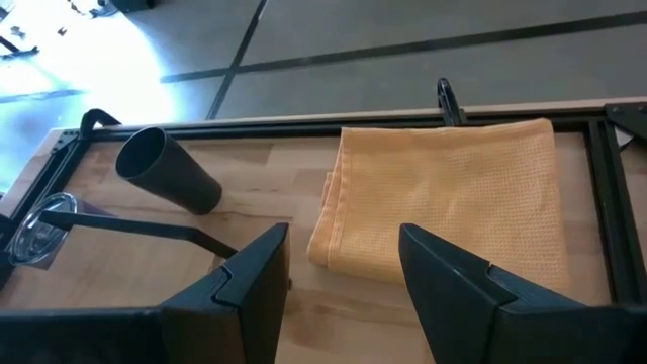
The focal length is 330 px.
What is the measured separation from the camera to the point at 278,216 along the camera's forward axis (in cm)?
44.8

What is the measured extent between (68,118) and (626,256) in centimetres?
348.4

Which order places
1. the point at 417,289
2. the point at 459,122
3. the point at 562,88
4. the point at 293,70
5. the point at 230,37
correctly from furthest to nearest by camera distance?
the point at 230,37
the point at 293,70
the point at 562,88
the point at 459,122
the point at 417,289

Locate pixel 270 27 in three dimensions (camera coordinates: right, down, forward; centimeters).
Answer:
(-37.7, -111.3, 235.9)

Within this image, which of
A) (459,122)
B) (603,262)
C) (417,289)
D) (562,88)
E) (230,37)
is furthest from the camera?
(230,37)

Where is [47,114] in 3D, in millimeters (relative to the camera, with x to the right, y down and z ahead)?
(-2470, -607, 2916)

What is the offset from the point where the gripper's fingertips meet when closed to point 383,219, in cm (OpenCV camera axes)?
(5.9, 2.4, 26.9)

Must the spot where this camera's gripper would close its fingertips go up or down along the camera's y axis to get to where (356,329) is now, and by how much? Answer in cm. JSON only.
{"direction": "down", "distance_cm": 13.5}

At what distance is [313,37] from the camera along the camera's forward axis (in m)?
2.122

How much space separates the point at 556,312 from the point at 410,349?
31.0 centimetres

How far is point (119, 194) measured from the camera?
0.586m

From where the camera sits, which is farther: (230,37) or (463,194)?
(230,37)

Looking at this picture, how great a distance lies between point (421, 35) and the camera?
180.0 cm

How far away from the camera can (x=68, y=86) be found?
10.001 feet

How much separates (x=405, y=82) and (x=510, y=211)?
4.782 feet

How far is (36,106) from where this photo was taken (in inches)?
120.61

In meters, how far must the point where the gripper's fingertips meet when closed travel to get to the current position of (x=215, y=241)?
0.194

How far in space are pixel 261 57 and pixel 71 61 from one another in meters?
2.453

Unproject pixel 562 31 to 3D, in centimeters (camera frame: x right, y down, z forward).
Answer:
(111.2, -69.9, 150.9)

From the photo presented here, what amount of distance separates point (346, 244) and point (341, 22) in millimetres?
2057

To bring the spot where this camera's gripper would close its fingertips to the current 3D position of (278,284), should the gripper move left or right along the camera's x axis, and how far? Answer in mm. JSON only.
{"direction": "left", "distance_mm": 22}

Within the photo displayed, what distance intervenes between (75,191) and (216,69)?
6.255 ft

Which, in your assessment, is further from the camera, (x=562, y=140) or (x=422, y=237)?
(x=562, y=140)

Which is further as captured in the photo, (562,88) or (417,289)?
(562,88)

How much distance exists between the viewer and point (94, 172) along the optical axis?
0.650 m

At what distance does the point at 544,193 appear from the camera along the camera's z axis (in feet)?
1.072

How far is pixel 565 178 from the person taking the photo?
1.149 feet
